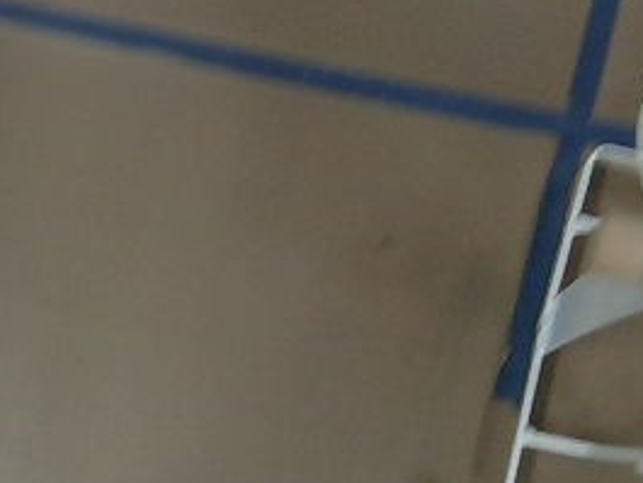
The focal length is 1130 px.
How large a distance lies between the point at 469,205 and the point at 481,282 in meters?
0.03

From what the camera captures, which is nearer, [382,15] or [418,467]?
[418,467]

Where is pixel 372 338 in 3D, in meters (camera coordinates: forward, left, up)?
(0.412, -0.018, -0.035)

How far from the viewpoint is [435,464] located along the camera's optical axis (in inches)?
15.86

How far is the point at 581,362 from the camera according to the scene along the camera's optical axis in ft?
1.33

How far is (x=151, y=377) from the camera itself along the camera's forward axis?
1.362ft

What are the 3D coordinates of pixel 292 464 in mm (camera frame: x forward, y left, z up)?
(406, 10, -81)

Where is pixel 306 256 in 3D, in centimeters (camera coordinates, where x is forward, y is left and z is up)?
(41.8, 0.5, -0.5)

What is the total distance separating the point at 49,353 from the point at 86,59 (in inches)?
4.49

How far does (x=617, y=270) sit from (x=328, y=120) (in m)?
0.20

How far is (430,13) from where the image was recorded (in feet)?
1.41

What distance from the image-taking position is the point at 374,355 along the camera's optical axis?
411 mm

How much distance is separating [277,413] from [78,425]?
0.247 ft

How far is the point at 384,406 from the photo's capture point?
0.41 metres

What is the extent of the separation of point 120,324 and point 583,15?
203mm

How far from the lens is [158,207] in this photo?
1.395 feet

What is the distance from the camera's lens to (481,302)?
1.348 ft

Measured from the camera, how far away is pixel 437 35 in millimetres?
428

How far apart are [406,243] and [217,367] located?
0.08 m

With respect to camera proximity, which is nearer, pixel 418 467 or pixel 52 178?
pixel 418 467
